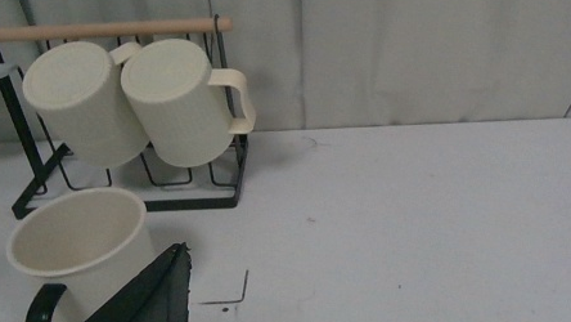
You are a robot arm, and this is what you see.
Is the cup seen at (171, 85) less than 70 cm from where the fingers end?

yep

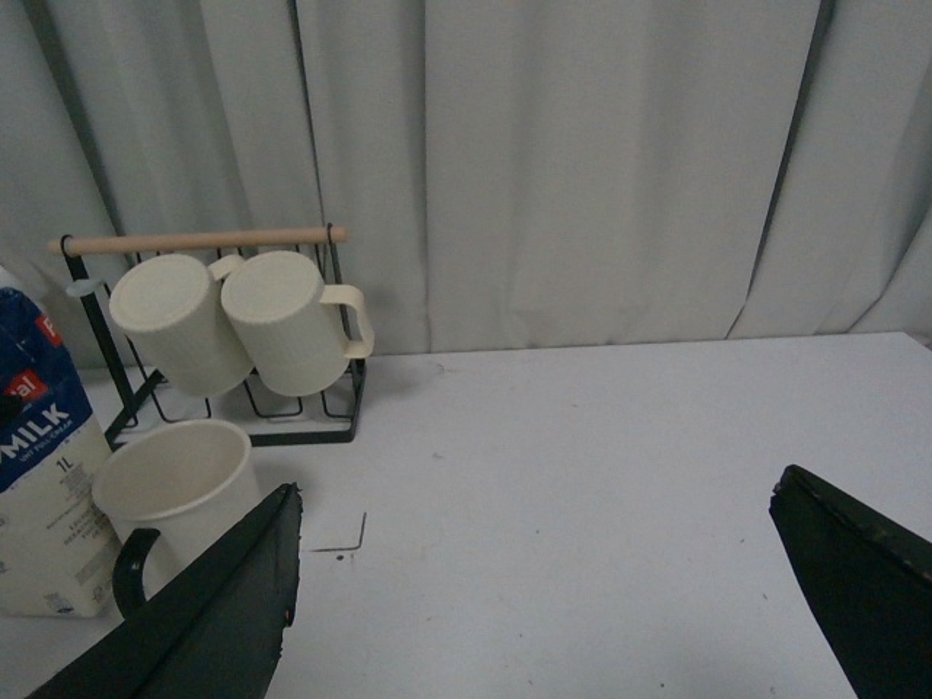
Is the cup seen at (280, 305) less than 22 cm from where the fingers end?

nope

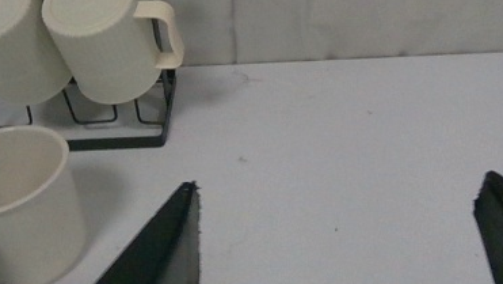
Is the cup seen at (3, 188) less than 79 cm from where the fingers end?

yep

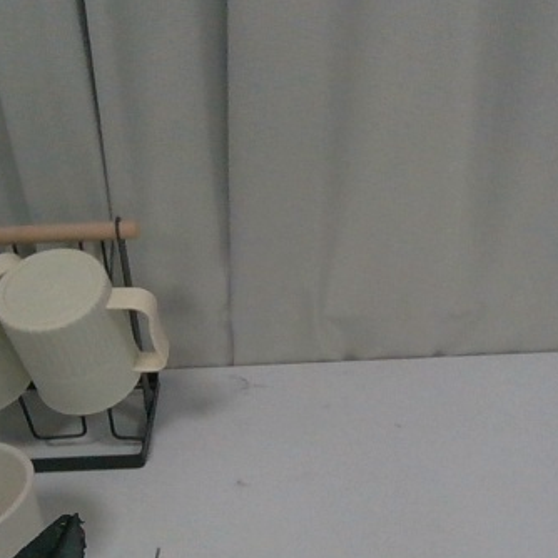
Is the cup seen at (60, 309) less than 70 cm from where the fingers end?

yep

